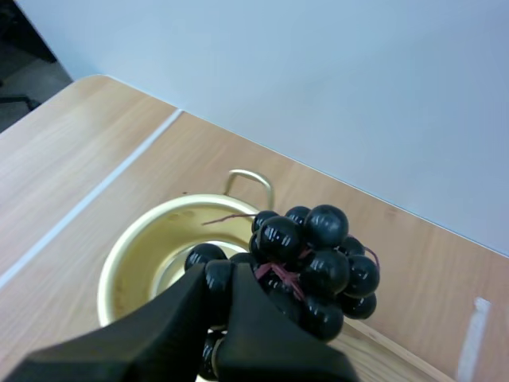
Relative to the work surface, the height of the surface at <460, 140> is 12 centimetres.
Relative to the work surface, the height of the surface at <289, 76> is 13 centimetres.
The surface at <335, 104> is 12 centimetres above the work surface.
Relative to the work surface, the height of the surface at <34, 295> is 0 centimetres.
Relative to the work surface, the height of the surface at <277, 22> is 18 centimetres.
